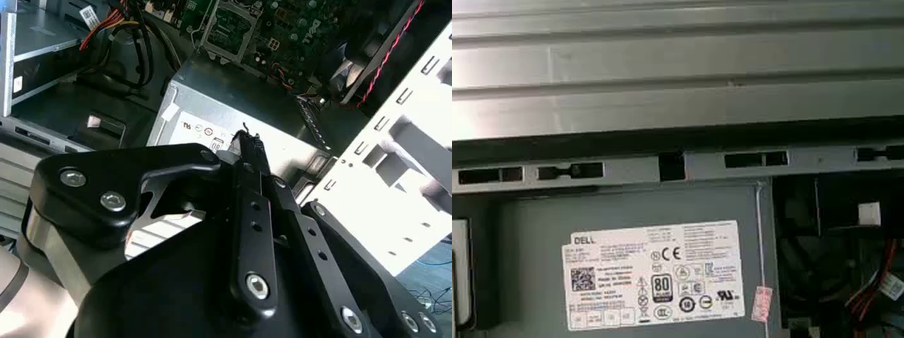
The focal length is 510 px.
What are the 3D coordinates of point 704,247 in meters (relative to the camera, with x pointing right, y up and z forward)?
(0.011, -0.035, 0.225)

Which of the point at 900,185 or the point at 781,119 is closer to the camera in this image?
the point at 900,185

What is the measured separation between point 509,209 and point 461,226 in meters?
0.022

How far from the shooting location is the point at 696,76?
1.301ft

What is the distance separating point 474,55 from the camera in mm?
384

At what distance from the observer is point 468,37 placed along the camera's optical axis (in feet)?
1.264

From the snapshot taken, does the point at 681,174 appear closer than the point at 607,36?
Yes

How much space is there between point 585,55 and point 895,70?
0.780 feet

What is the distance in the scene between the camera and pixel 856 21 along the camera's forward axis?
1.355 ft

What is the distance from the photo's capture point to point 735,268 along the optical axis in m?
0.225

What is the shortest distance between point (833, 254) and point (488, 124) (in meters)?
0.274

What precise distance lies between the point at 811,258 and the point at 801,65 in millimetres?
147

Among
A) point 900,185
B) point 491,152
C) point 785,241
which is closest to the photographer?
point 491,152

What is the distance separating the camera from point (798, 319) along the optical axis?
1.180 ft

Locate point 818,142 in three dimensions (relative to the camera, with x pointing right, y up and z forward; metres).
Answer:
(0.059, 0.011, 0.224)

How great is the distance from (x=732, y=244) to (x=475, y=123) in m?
0.242

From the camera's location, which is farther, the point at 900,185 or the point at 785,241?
the point at 785,241

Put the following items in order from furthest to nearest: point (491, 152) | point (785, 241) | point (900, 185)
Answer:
point (785, 241)
point (900, 185)
point (491, 152)

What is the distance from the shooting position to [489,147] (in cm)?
20.8

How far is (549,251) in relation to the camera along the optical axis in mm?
218

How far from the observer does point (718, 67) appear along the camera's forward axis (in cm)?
39.9

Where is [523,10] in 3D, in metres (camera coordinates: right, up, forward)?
(-0.118, 0.120, 0.391)

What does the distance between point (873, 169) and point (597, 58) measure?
9.22 inches
